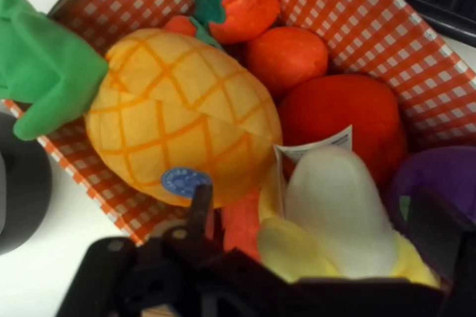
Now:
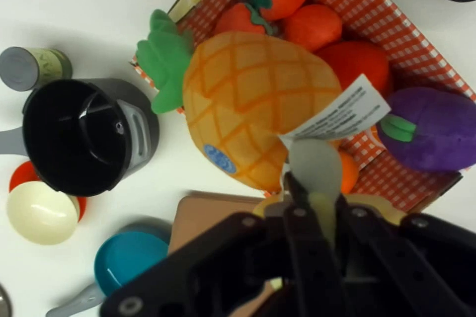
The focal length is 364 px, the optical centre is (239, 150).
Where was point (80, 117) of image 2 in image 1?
out of view
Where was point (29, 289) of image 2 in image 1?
out of view
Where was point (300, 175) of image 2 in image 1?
moved
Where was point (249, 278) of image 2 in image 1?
on the gripper
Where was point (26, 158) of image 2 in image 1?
out of view
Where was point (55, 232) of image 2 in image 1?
out of view
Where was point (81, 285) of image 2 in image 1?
out of view
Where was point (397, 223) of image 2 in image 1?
on the gripper
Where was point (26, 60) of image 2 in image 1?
out of view
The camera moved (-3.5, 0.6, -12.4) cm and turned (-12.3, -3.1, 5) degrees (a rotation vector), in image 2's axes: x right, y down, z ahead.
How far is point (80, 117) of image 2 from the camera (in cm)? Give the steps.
Match in image 1: out of view, so can't triangulate
Estimated depth ≈ 41.8 cm
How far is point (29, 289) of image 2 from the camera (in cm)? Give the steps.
Match in image 1: out of view, so can't triangulate
Estimated depth ≈ 49.9 cm
